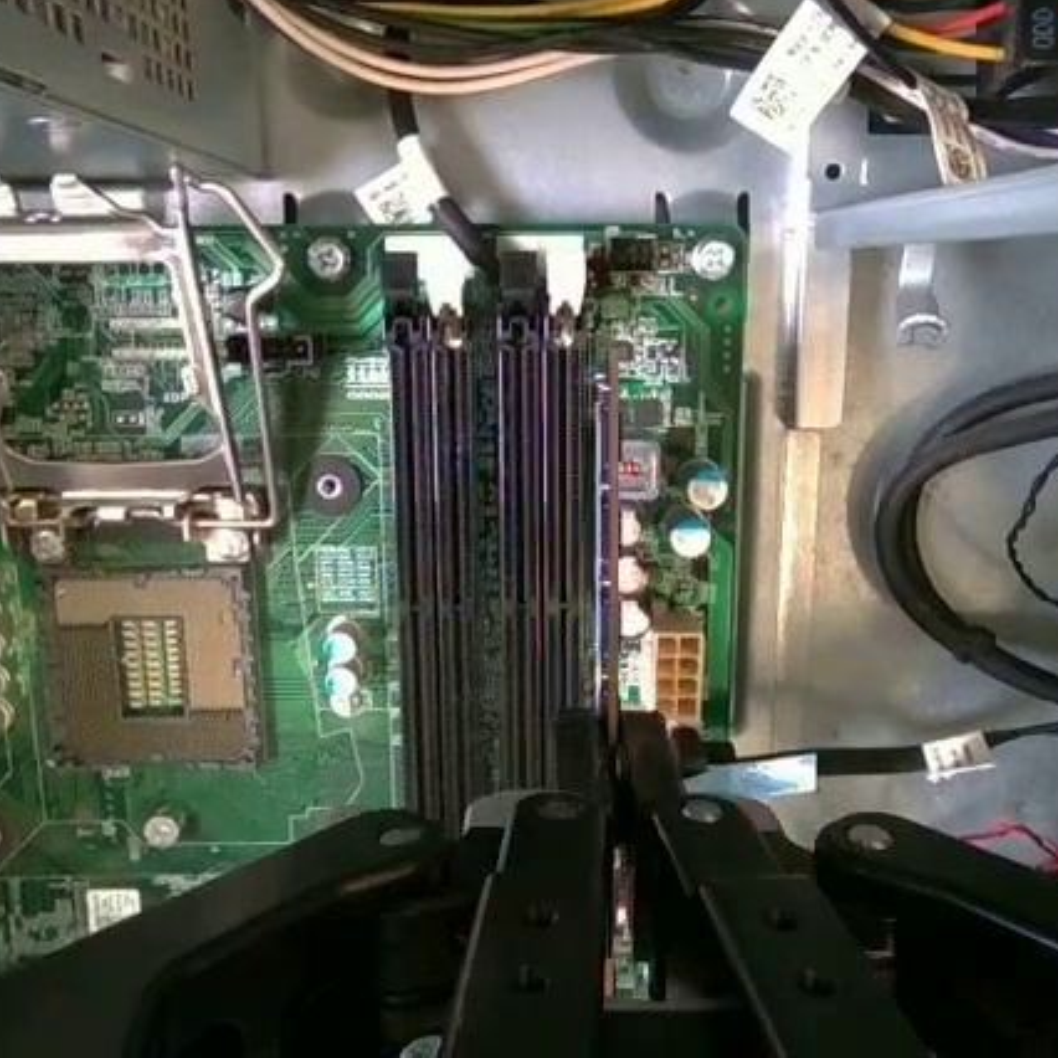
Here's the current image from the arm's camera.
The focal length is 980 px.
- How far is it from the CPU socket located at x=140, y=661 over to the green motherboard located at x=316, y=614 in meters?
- Roughly 0.037 m.
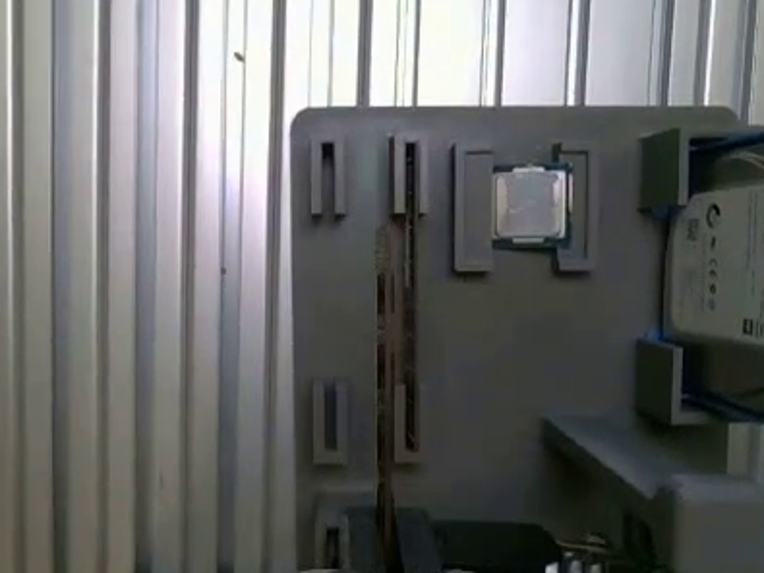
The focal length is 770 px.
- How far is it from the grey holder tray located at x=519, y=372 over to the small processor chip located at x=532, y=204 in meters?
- Roughly 0.078 m.
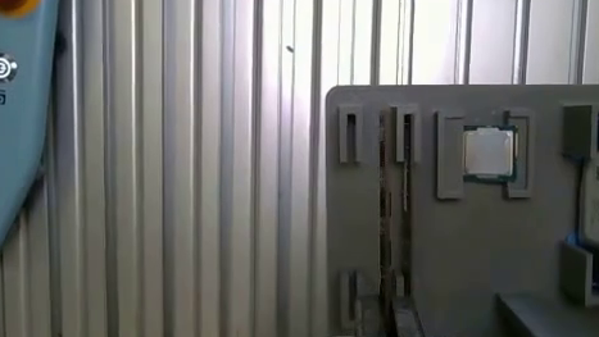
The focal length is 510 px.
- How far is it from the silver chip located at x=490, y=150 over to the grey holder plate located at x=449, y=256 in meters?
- Roughly 0.077 m.
